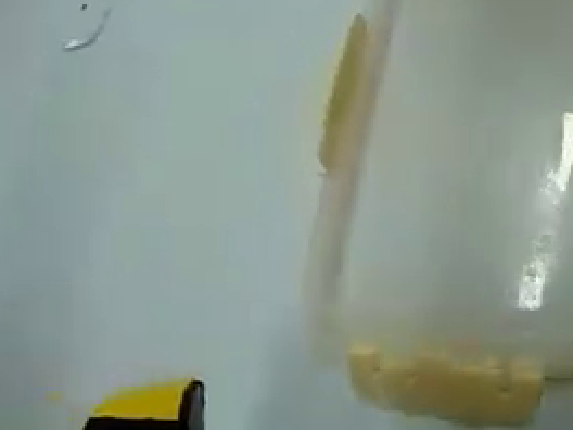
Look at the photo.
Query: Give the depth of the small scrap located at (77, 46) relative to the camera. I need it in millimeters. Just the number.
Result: 343
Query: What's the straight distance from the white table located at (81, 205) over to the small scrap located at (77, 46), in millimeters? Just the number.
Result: 159
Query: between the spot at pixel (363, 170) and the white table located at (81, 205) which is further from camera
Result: white table located at (81, 205)
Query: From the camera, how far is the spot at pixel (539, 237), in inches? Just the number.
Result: 5.3
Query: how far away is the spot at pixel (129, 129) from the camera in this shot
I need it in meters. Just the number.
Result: 0.260
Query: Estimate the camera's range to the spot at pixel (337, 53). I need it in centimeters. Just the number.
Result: 19.7
